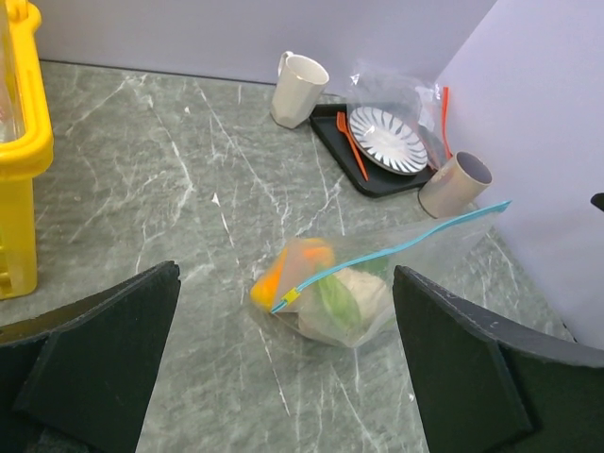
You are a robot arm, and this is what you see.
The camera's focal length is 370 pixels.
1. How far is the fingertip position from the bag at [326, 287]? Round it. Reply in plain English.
My estimate: 24 centimetres.
